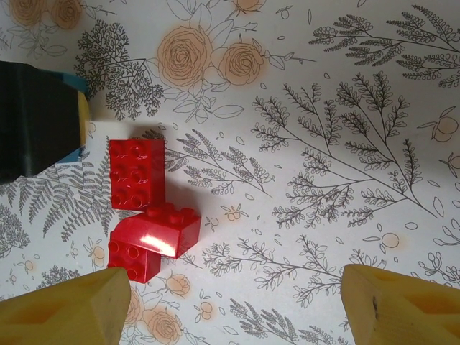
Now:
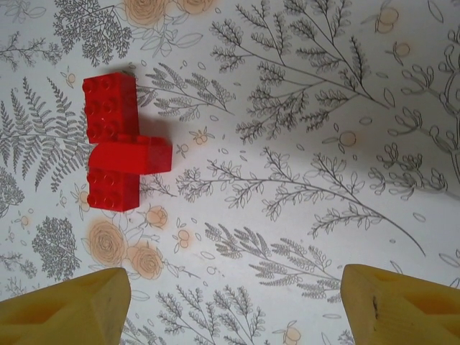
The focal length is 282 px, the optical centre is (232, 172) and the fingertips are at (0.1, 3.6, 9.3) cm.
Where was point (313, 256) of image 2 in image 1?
out of view
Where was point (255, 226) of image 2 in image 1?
[284, 309]
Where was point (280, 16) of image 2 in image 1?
[331, 105]
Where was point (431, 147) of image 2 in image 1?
out of view
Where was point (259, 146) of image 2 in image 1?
[296, 232]
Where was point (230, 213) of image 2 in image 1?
[258, 293]
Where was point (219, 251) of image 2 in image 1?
[243, 328]
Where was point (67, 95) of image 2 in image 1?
[86, 145]
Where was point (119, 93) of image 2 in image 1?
[149, 162]
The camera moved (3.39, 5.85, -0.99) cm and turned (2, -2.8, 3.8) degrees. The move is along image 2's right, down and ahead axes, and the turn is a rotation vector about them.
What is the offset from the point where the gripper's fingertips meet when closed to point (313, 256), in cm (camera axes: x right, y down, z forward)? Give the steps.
Match in image 1: out of view, so can't triangulate
Depth ≈ 17.8 cm
Right of the camera = (x − centre x) × depth ÷ focal length = (313 − 232) × 17.8 ÷ 282 = 5.1 cm
Down from the camera = (y − centre y) × depth ÷ focal length = (256 − 172) × 17.8 ÷ 282 = 5.3 cm
Offset = (right, down, depth) − fingertips = (5.1, 5.3, 17.8) − (0.1, 3.6, 9.3) = (5.0, 1.7, 8.5) cm
Between the fingers? no
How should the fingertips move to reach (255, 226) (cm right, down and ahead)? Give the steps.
Match in image 1: (284, 309)
Lens distortion: small
Without the rotation = (284, 309) rotated by (-2, 2.8, -3.8) degrees = (309, 319)
Disparity in y = 319 − 226 = 93 px
Pixels from centre = 319 − 172 = 147 px
Depth = (focal length × move down − pixels from centre × move ahead) ÷ disparity = (282 × 5.85 − 147 × (-0.99)) ÷ 93 = (1649.7 − (-145.53)) ÷ 93 = 1795.23 ÷ 93 = 19.3 cm
Right of the camera = (x − centre x) × depth ÷ focal length = (255 − 232) × 19.3 ÷ 282 = 1.6 cm
Down from the camera = (y − centre y) × depth ÷ focal length = (226 − 172) × 19.3 ÷ 282 = 3.7 cm
Offset = (right, down, depth) − fingertips = (1.6, 3.7, 19.3) − (0.1, 3.6, 9.3) = (1.5, 0.1, 10.0) cm
Between the fingers? no
